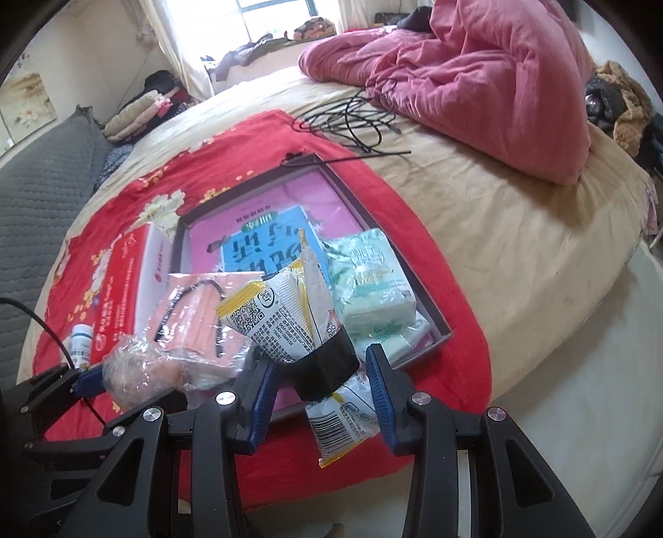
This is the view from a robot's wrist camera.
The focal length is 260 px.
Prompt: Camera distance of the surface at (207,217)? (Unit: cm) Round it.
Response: I'd estimate 34 cm.

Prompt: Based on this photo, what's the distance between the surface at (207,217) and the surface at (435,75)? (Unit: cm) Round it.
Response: Looks like 47 cm.

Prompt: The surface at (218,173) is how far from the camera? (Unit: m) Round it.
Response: That's 0.45 m.

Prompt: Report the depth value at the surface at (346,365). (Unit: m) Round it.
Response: Its depth is about 0.11 m.

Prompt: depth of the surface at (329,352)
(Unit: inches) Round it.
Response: Looks like 4 in.

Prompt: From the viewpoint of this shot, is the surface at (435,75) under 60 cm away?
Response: yep

